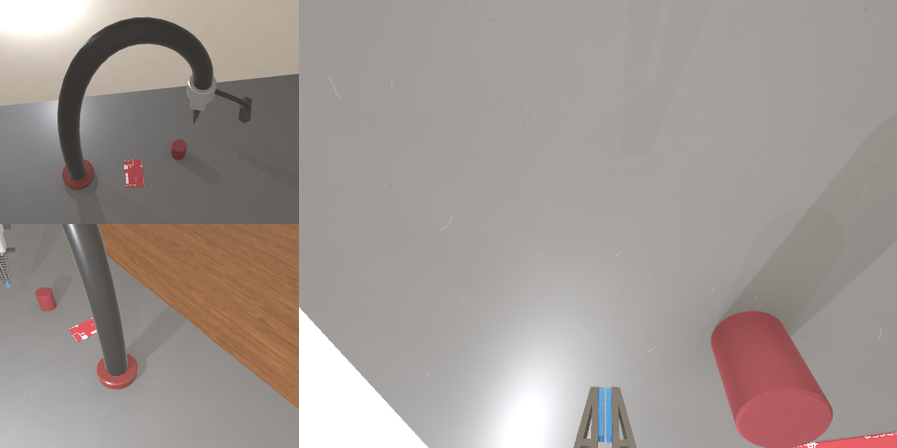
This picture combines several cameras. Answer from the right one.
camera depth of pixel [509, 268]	193 millimetres
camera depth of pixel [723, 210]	170 millimetres
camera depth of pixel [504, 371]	231 millimetres
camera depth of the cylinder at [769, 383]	154 millimetres
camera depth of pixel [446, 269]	196 millimetres
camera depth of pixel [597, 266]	189 millimetres
